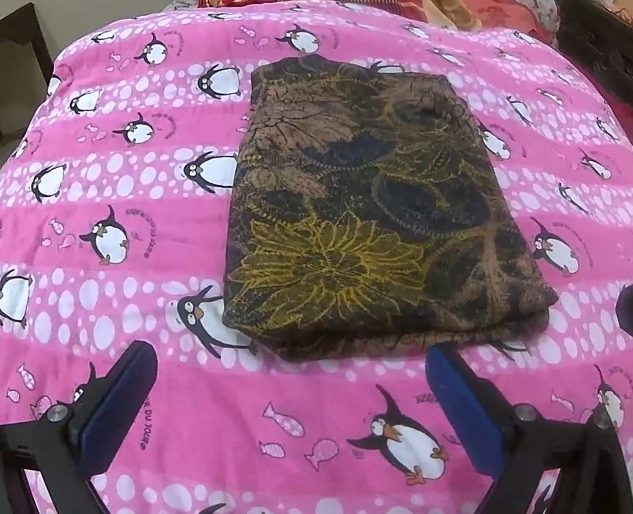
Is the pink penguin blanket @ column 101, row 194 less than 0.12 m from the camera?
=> No.
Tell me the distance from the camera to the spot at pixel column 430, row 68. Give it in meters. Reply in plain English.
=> The camera sees the spot at pixel column 430, row 68 at a depth of 0.315 m.
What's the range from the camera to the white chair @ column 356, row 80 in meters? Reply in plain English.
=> I don't see a white chair.
